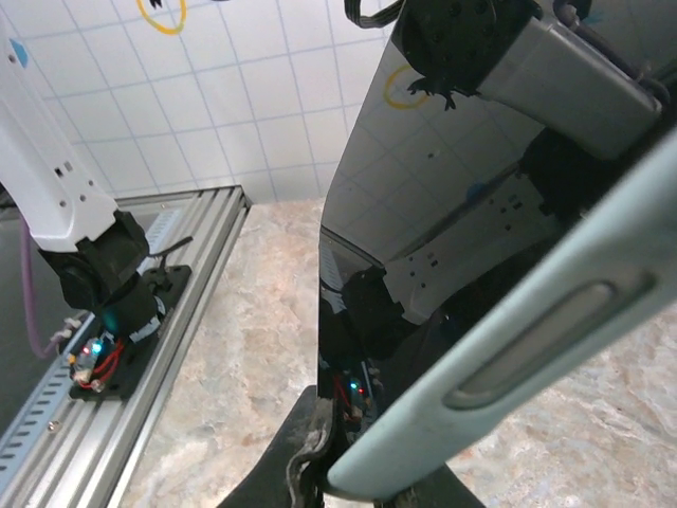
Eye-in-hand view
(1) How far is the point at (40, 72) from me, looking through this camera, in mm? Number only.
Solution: 625
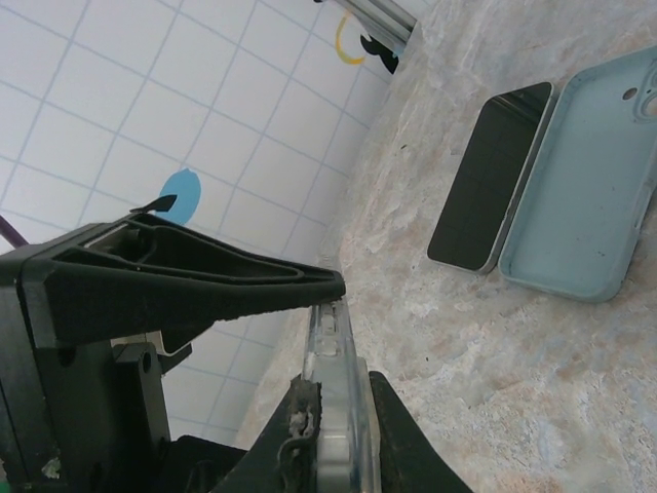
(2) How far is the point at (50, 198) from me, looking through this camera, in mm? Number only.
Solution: 490
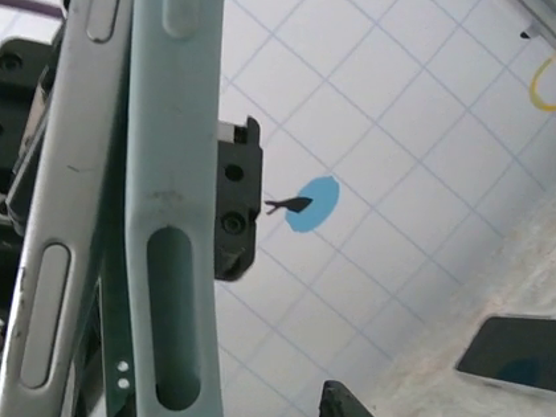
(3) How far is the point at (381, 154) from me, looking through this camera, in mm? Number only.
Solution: 686
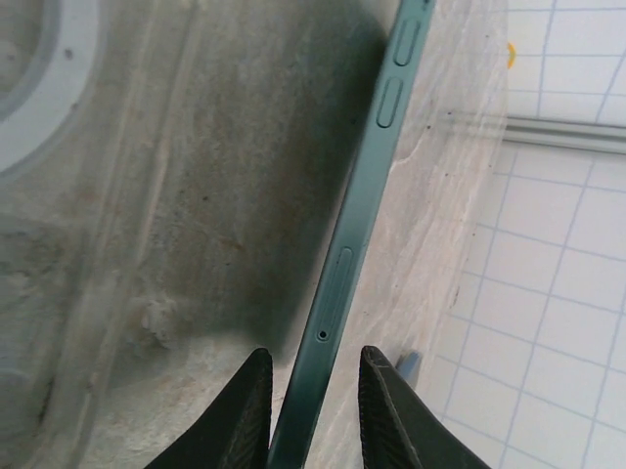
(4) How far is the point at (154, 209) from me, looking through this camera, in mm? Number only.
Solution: 77
